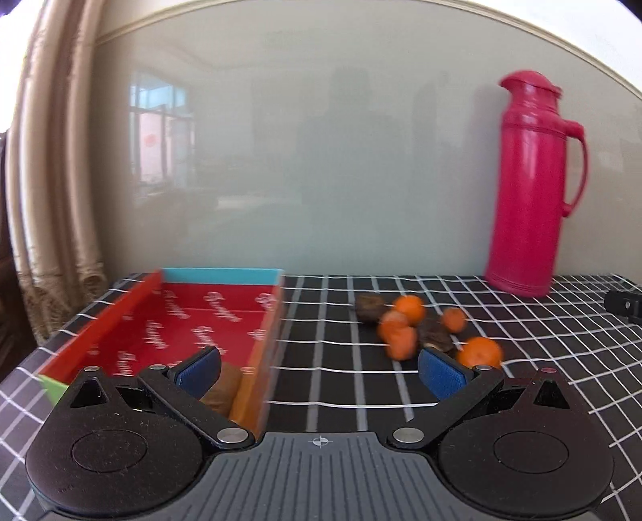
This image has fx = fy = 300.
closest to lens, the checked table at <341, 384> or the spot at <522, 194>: The checked table at <341, 384>
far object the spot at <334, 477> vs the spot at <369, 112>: The spot at <369, 112>
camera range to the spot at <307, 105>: 0.444 m
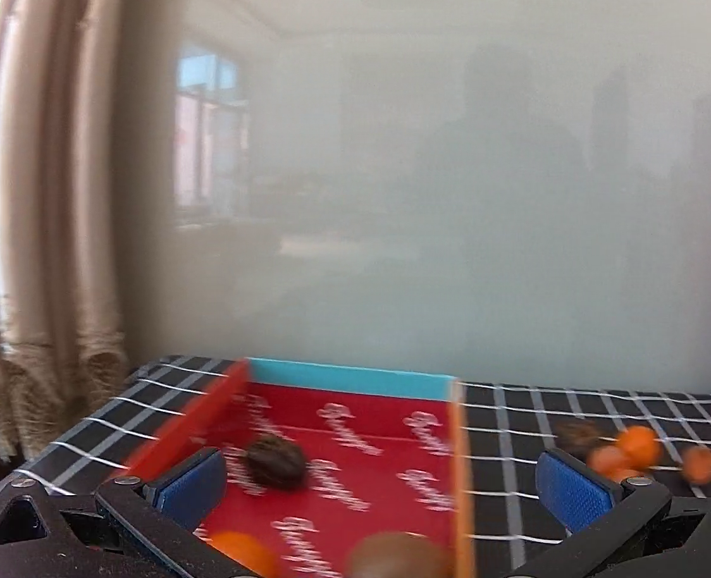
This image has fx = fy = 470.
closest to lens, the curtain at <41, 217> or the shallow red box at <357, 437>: The shallow red box
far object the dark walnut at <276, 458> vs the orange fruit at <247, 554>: The dark walnut
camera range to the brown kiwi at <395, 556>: 0.163 m
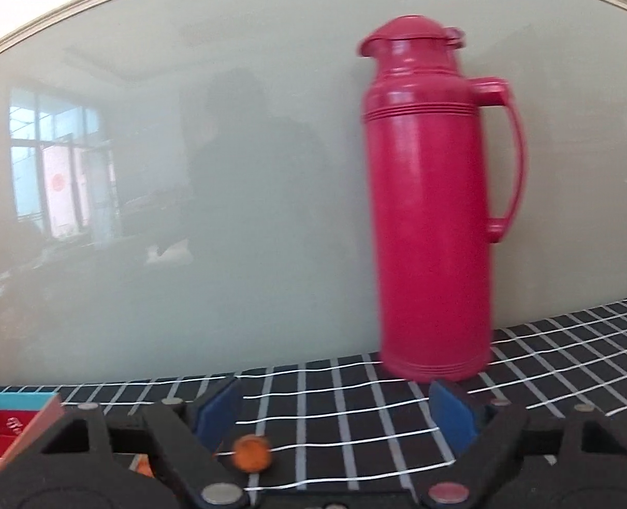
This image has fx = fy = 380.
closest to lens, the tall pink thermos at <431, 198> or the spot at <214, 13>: The tall pink thermos at <431, 198>
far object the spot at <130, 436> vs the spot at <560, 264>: The spot at <560, 264>
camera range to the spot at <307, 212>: 0.466 m
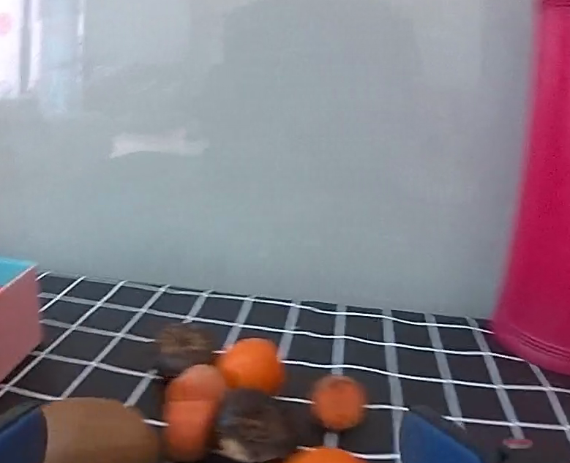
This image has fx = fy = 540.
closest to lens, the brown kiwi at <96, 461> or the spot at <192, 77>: The brown kiwi at <96, 461>
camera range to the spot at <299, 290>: 0.508 m
